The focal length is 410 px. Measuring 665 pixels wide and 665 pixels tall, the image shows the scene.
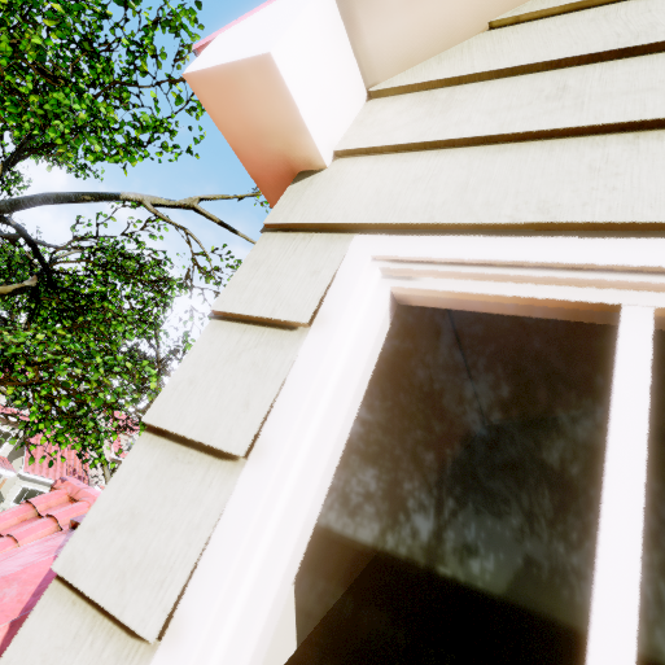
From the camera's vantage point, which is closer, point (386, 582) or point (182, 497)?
point (182, 497)

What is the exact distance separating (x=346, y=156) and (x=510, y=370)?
6.62ft

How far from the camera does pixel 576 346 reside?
2.60 metres

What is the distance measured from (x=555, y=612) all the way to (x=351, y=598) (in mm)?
4542

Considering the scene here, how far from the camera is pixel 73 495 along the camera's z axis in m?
6.07

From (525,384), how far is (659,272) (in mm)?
2441

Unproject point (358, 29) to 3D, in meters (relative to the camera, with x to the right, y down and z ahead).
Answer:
(0.07, -0.76, 1.04)

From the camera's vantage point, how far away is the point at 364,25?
1.03m

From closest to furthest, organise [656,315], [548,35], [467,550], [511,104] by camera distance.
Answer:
1. [656,315]
2. [511,104]
3. [548,35]
4. [467,550]

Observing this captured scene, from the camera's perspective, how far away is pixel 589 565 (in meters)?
4.83

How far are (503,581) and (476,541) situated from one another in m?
0.69

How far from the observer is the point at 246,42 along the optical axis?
91 centimetres

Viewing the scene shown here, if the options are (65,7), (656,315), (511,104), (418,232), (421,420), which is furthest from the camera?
(65,7)

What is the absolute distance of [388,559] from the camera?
299 centimetres

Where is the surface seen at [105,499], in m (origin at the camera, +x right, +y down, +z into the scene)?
(-0.38, 0.28, 0.74)

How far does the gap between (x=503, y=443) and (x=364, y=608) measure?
2.85 metres

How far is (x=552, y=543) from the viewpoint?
5.00 m

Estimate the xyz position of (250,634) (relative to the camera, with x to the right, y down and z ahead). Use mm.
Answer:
(-104, 394, 555)

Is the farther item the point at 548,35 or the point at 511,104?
the point at 548,35

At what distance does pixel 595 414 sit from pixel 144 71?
796 centimetres

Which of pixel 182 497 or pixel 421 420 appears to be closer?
pixel 182 497

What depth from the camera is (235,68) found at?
89cm

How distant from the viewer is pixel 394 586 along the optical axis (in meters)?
3.19
